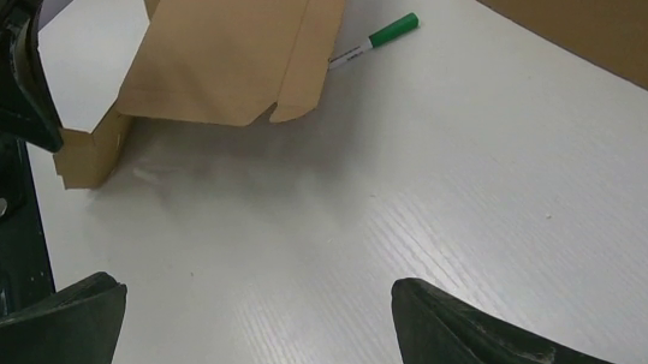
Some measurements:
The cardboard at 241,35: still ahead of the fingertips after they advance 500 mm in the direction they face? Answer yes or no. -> No
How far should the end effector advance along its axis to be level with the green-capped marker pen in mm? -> 306 mm
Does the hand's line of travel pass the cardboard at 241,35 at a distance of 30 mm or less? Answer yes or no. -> No
